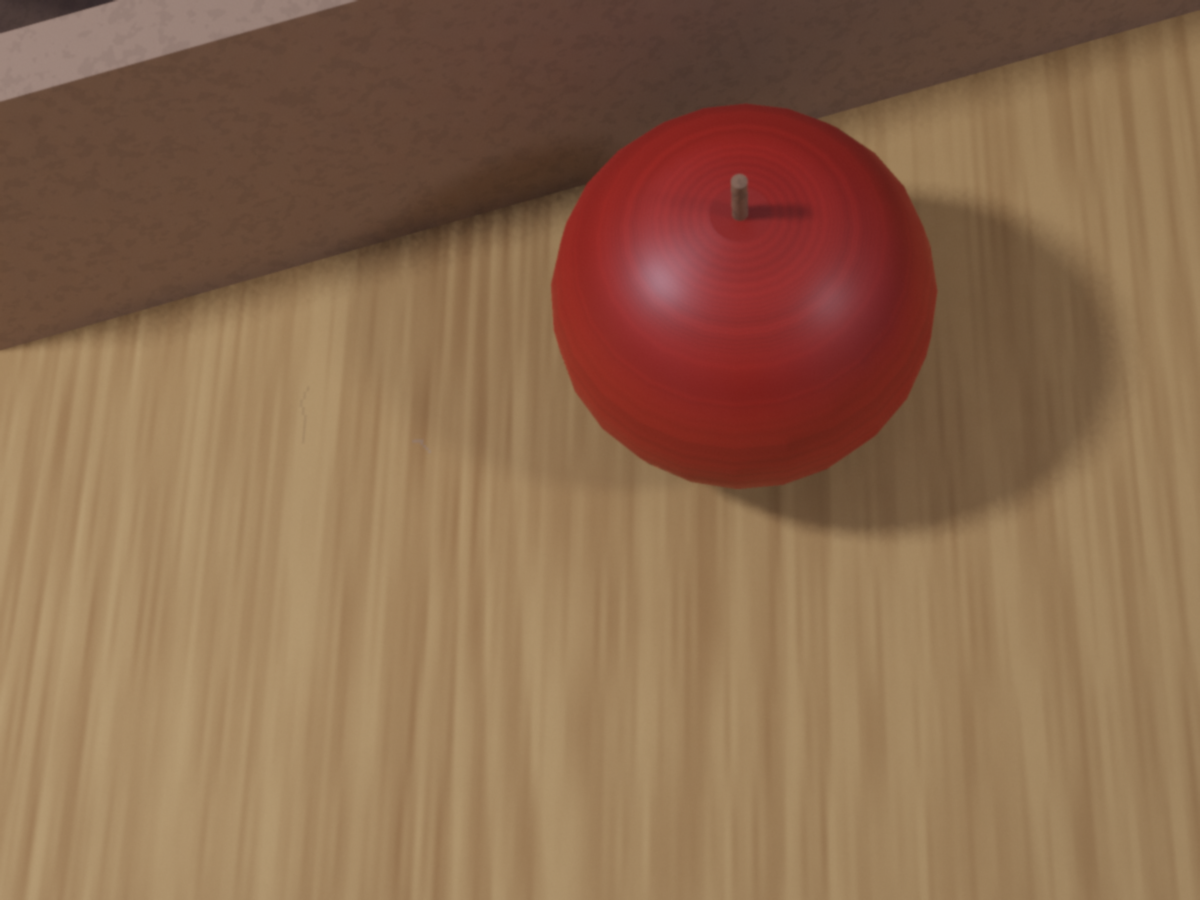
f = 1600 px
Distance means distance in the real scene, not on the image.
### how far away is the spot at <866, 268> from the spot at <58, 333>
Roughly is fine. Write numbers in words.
One hundred sixty-eight millimetres.

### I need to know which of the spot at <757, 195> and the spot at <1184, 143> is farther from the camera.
The spot at <1184, 143>.

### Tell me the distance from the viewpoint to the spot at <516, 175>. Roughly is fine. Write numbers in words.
Three hundred thirteen millimetres.

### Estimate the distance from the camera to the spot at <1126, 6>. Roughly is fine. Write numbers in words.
Three hundred fifteen millimetres.

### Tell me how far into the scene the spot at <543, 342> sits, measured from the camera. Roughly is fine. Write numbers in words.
Three hundred twelve millimetres.

